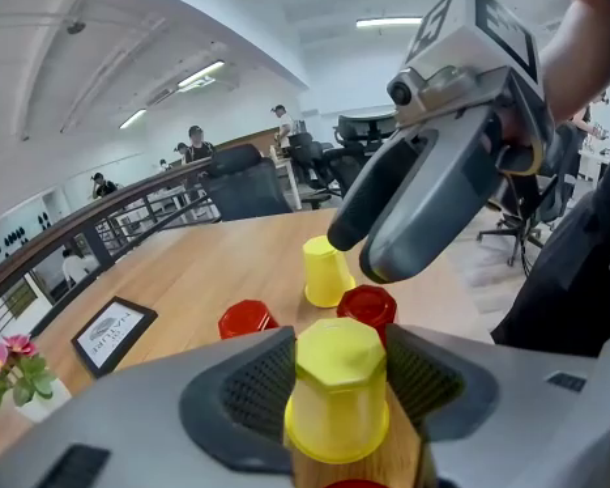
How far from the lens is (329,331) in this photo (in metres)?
0.120

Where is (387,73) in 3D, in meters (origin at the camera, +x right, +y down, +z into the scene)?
(1.572, -3.514, 3.002)

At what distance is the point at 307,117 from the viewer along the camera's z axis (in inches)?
155.34

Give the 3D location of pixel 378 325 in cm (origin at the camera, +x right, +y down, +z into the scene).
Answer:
(5.4, 6.2, 13.7)

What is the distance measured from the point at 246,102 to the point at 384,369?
208.06 inches

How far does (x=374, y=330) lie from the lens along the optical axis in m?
0.116

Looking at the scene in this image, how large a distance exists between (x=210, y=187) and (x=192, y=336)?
3.664 ft

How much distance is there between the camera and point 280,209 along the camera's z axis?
136.5 centimetres

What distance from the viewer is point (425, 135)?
9.1cm

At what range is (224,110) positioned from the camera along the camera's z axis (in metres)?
4.082

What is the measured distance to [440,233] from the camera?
68mm

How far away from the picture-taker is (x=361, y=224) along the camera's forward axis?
143mm

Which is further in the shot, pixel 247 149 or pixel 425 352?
pixel 247 149

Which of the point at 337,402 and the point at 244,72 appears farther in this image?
the point at 244,72

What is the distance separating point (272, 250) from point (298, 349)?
12.89 inches

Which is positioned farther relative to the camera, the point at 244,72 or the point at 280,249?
the point at 244,72

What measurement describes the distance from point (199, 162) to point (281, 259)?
1.111m
